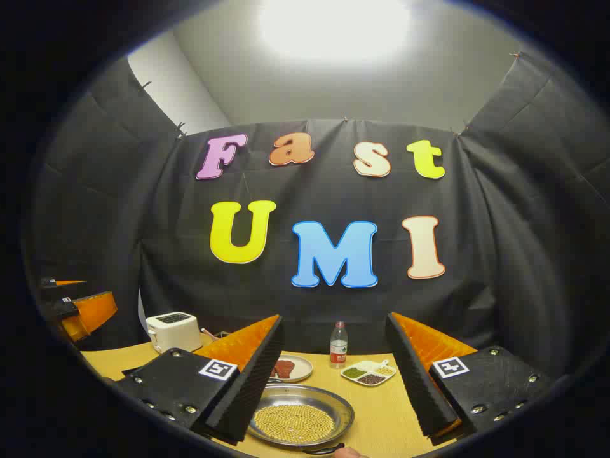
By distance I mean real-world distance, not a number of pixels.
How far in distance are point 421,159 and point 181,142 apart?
5.059 ft

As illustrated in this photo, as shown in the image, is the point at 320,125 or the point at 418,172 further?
the point at 320,125

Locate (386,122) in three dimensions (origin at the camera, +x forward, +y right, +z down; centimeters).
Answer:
(98.0, 45.8, -72.6)

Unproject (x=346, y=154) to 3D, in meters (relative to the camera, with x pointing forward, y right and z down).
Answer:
(0.932, 0.197, -0.423)

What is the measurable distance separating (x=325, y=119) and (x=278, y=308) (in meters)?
1.180

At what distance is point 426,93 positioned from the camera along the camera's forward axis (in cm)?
145.9

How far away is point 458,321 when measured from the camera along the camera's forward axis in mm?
585

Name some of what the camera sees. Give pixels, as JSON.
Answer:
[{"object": "wooden table", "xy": [382, 406]}, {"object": "water bottle", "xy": [338, 344]}, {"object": "pot", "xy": [299, 416]}, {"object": "white toaster", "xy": [173, 331]}]

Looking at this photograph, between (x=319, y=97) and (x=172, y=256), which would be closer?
(x=172, y=256)

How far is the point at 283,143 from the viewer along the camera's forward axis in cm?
102.3

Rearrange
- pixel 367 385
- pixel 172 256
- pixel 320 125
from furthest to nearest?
1. pixel 320 125
2. pixel 172 256
3. pixel 367 385

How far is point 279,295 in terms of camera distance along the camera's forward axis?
786mm

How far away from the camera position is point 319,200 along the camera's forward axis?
0.876 meters

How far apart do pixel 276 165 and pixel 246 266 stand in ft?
1.856

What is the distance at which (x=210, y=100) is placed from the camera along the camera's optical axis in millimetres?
1937

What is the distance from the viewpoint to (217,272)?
0.854 meters

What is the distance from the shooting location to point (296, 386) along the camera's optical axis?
1.406ft

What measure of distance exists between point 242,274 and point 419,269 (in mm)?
739
